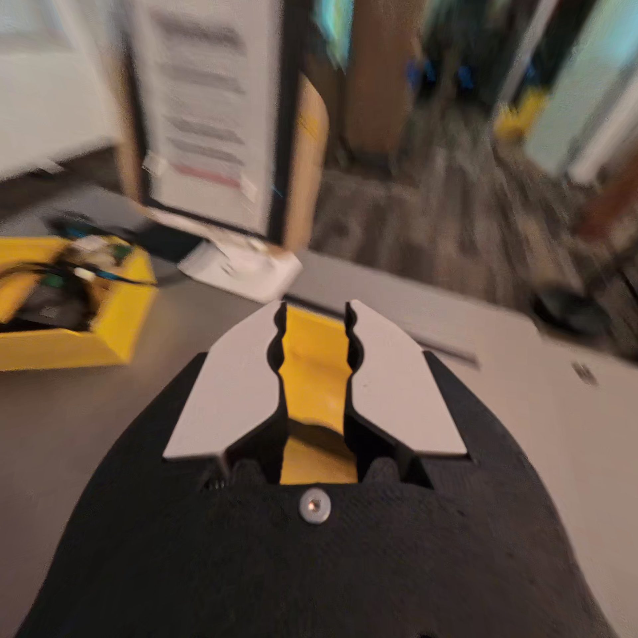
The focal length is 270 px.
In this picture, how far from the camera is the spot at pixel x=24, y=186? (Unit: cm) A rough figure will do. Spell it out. two hundred seventeen centimetres
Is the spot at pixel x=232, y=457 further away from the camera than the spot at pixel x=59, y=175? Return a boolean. false
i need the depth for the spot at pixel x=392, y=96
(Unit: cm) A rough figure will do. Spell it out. two hundred thirty-eight centimetres
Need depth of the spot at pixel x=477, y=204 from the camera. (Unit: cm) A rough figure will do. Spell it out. two hundred fifty-six centimetres
